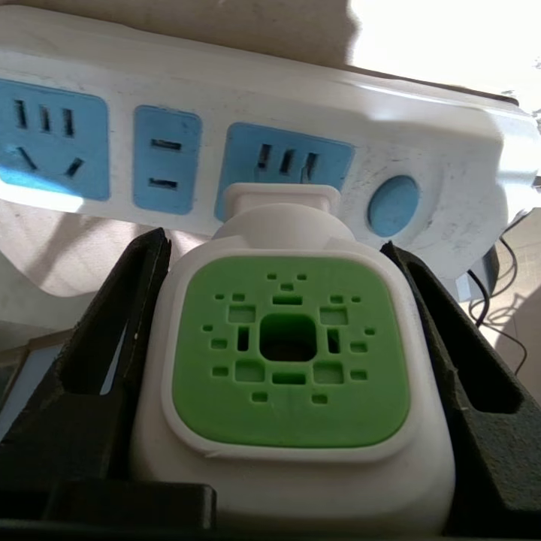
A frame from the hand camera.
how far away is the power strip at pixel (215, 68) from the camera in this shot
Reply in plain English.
It's 0.137 metres away.
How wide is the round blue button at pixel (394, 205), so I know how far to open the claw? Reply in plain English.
The round blue button at pixel (394, 205): about 0.020 metres.
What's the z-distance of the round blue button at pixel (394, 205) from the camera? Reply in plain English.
0.151 metres, roughly.
